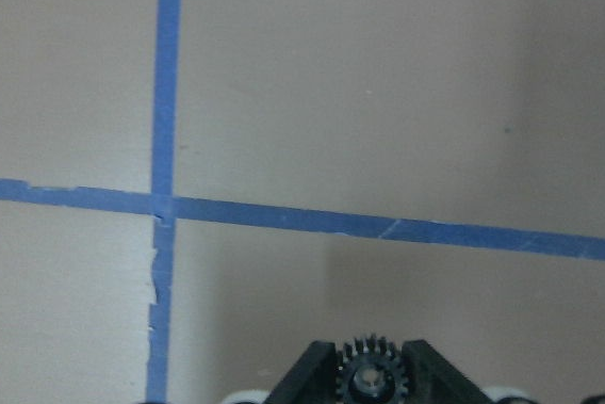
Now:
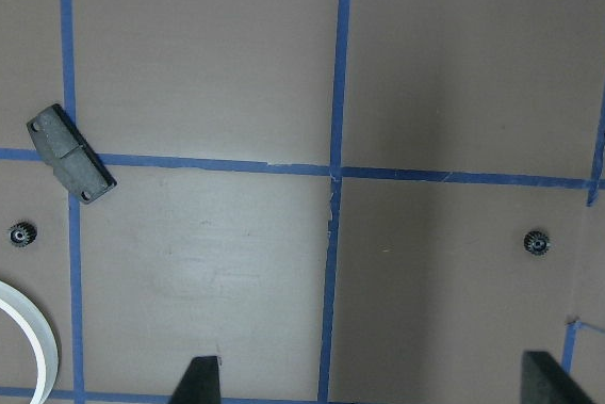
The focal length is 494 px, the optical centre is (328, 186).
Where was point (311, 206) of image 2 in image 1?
[115, 273]
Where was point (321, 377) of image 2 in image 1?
out of view
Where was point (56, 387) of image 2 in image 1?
out of view
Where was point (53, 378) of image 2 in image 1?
out of view
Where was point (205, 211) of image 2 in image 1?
out of view
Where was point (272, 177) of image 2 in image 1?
[37, 212]
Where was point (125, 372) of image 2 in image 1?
out of view
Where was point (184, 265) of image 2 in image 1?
out of view
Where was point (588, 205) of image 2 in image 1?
out of view
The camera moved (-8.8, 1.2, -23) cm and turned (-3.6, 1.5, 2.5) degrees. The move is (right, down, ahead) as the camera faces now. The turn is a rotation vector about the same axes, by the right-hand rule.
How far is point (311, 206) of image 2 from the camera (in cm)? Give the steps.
Match in image 1: (115, 273)
Lens distortion: small
Without the rotation = (115, 273) rotated by (3.6, -1.5, -2.5) degrees = (105, 252)
Shift in x = 105 - 311 = -206 px
Pixels from centre = 105 - 328 = -223 px
Depth = (focal length · move right - pixels from centre · move ahead) / shift = (494 · (-8.8) - (-223) · (-23)) / (-206) = (-4347.2 - 5129) / (-206) = -9476.2 / (-206) = 46.0 cm
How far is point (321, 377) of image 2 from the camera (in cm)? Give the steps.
Match in image 1: out of view, so can't triangulate
Depth ≈ 49.0 cm
